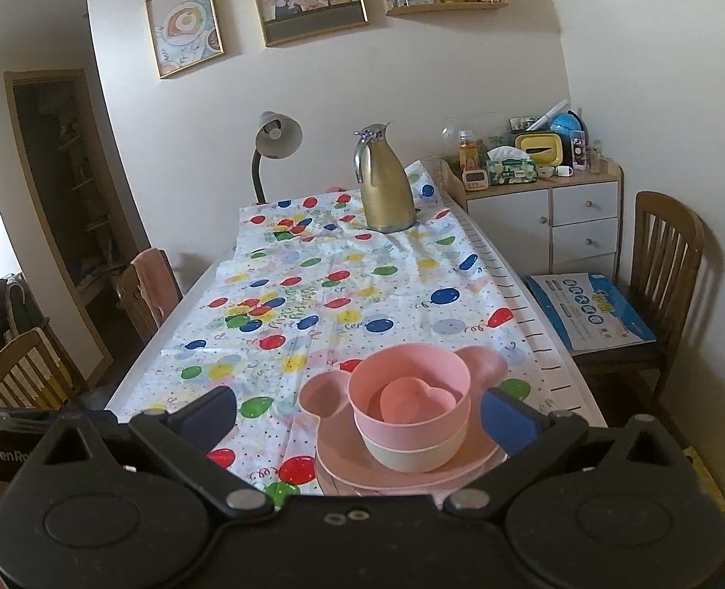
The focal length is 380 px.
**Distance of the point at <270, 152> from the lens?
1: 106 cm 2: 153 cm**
1

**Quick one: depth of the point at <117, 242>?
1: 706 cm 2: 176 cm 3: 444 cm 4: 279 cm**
4

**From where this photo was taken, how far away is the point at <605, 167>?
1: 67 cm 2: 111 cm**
2

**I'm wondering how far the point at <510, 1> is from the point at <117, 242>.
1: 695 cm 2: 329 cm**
2

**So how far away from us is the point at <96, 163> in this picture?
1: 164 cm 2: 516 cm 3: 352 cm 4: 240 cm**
4

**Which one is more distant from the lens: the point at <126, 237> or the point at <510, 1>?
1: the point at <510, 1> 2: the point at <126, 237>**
2

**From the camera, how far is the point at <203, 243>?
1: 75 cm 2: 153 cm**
2

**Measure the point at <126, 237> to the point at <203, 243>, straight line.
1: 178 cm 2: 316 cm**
1

